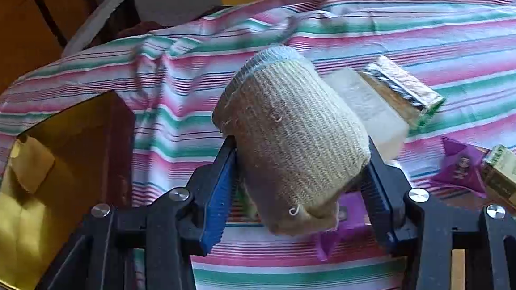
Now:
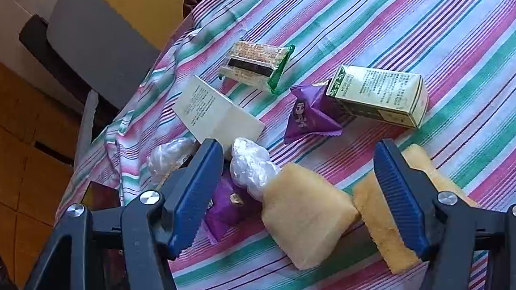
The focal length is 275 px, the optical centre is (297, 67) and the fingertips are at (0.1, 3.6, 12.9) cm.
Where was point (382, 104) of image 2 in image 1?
out of view
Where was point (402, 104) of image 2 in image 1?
out of view
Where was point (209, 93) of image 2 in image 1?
[375, 98]
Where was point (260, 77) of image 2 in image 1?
[411, 108]
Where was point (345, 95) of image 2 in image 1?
[501, 170]
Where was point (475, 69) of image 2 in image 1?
out of view
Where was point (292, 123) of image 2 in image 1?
[449, 171]
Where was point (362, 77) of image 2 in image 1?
[514, 162]
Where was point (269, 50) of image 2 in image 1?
[424, 88]
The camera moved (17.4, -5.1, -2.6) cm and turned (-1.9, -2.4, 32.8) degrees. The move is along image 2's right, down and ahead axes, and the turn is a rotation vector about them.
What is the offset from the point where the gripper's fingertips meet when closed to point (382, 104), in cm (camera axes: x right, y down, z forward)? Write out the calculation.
Same point in image 1: out of view, so can't triangulate
Depth ≈ 18.1 cm
Right of the camera ≈ 5.8 cm
Down from the camera ≈ 2.5 cm
From the fingertips = (right, down, depth) − fingertips = (5.8, 2.5, 18.1) − (0.1, 3.6, 12.9) = (5.7, -1.1, 5.2) cm
Between the fingers? no
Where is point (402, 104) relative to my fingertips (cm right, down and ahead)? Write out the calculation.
Same point in image 1: out of view, so can't triangulate
Depth ≈ 17.2 cm
Right of the camera ≈ 6.9 cm
Down from the camera ≈ 2.4 cm
From the fingertips = (right, down, depth) − fingertips = (6.9, 2.4, 17.2) − (0.1, 3.6, 12.9) = (6.8, -1.2, 4.3) cm
Between the fingers? no
